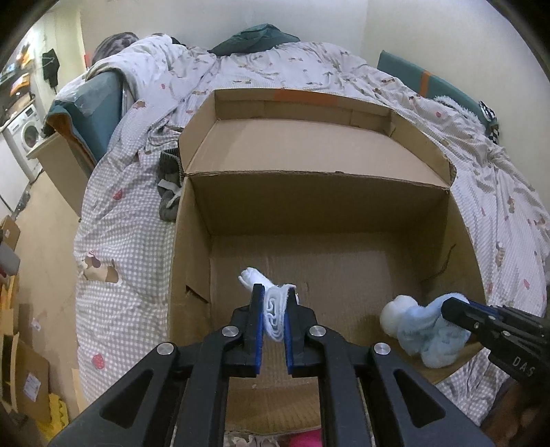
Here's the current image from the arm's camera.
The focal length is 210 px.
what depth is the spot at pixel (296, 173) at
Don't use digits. Sixteen centimetres
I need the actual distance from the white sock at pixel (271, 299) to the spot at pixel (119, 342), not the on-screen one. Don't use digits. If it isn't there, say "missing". Twenty-two centimetres
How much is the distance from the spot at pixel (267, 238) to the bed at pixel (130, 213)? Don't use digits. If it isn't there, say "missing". Twenty-one centimetres
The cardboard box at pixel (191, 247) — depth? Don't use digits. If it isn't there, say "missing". Sixteen centimetres
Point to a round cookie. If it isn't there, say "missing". missing
